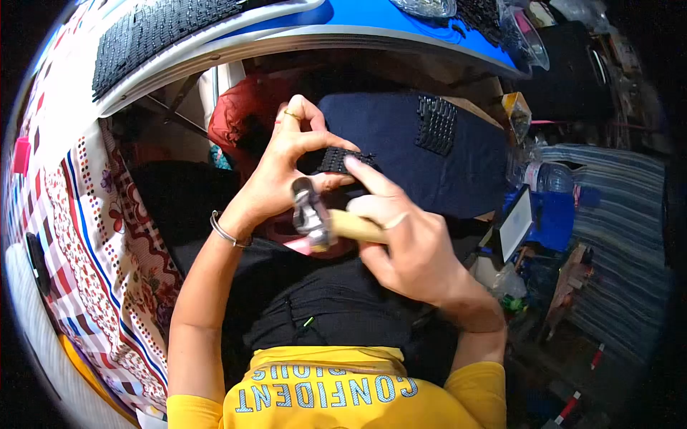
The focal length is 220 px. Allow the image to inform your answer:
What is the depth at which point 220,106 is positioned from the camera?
454 mm

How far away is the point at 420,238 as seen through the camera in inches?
6.04

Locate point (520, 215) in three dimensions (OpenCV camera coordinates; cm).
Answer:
(77.6, -0.1, 73.0)

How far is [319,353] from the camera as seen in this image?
0.269m

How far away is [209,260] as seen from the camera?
0.213 meters

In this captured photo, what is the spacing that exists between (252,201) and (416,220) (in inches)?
5.88

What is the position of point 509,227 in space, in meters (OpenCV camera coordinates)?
(0.681, 0.052, 0.706)

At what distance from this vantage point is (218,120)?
18.15 inches

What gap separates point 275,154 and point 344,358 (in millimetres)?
275

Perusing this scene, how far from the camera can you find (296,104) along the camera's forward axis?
18.9 cm

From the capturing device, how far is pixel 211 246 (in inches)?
8.44

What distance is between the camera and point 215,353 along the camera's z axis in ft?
0.742

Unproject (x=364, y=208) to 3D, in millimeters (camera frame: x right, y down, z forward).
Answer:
(17, -5, 163)

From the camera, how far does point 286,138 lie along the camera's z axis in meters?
0.189
